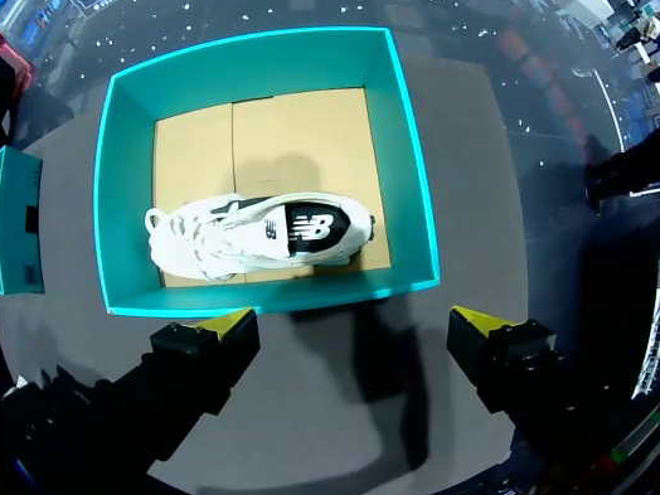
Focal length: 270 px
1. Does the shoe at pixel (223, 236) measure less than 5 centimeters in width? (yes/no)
no
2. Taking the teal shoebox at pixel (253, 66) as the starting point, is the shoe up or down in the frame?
down
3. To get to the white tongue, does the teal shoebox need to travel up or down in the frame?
down
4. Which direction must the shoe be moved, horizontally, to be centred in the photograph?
right
